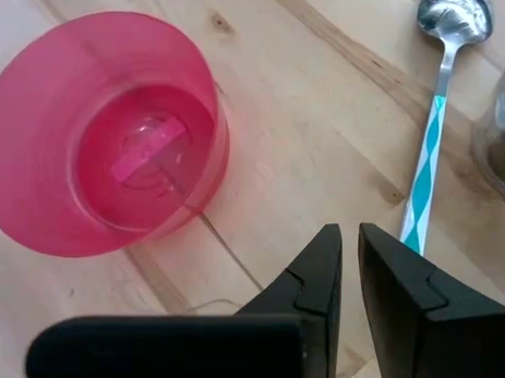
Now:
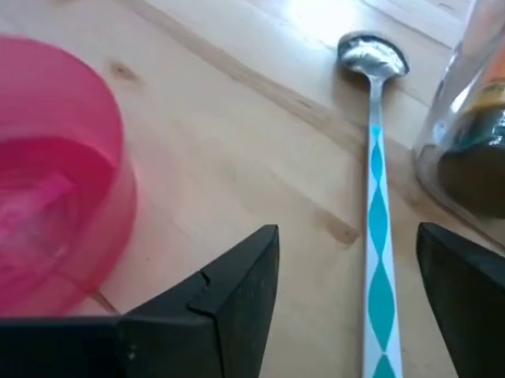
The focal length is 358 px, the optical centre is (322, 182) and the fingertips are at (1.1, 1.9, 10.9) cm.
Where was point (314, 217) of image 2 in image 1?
[368, 177]
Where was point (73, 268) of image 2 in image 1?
[188, 200]
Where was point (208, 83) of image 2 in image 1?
[292, 38]
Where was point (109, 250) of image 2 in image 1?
[212, 185]
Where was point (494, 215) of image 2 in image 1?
out of view
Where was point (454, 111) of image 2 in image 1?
out of view
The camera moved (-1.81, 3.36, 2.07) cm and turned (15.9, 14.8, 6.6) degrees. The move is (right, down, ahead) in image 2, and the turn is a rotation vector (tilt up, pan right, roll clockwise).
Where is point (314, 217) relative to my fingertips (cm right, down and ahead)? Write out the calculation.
Same point in image 1: (368, 177)
Lens distortion: small
Corrected for the turn = (368, 177) rotated by (-15.9, -14.8, -6.6) degrees = (280, 279)
Parallax in y = 279 - 217 = 62 px
Pixels from centre = 279 - 182 = 97 px
Depth = (focal length * move down - pixels from centre * move ahead) / parallax = (358 * 3.36 - 97 * 2.07) / 62 = (1202.88 - 200.79) / 62 = 1002.09 / 62 = 16.2 cm
Right of the camera = (x - centre x) * depth / focal length = (314 - 322) * 16.2 / 358 = -0.4 cm
Down from the camera = (y - centre y) * depth / focal length = (217 - 182) * 16.2 / 358 = 1.6 cm
From the fingertips = (right, down, depth) - fingertips = (-0.4, 1.6, 16.2) - (1.1, 1.9, 10.9) = (-1.5, -0.3, 5.3) cm
Would the fingertips close on that exact spot? no
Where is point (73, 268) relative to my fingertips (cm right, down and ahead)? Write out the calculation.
Same point in image 1: (188, 200)
Lens distortion: small
Corrected for the turn = (188, 200) rotated by (-15.9, -14.8, -6.6) degrees = (64, 341)
Parallax in y = 341 - 268 = 73 px
Pixels from centre = 341 - 182 = 159 px
Depth = (focal length * move down - pixels from centre * move ahead) / parallax = (358 * 3.36 - 159 * 2.07) / 73 = (1202.88 - 329.13) / 73 = 873.75 / 73 = 12.0 cm
Right of the camera = (x - centre x) * depth / focal length = (73 - 322) * 12.0 / 358 = -8.3 cm
Down from the camera = (y - centre y) * depth / focal length = (268 - 182) * 12.0 / 358 = 2.9 cm
From the fingertips = (right, down, depth) - fingertips = (-8.3, 2.9, 12.0) - (1.1, 1.9, 10.9) = (-9.4, 1.0, 1.1) cm
Would the fingertips close on that exact spot? no
